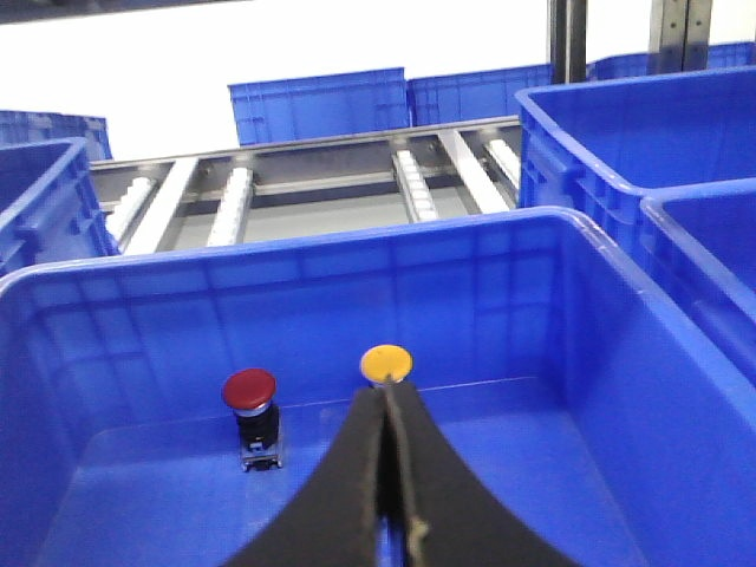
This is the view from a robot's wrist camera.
To grasp the dark red domed button, what opening width is needed?
(A) 1.5 inches (B) 2.4 inches (C) 0.6 inches (D) 0.9 inches
(A) 1.5 inches

depth from camera for the blue box at 51,215
(A) 11.7 inches (B) 23.0 inches
(B) 23.0 inches

Do you think the blue crate at 350,103 or the dark red domed button is closer to the camera?
(A) the blue crate (B) the dark red domed button
(B) the dark red domed button

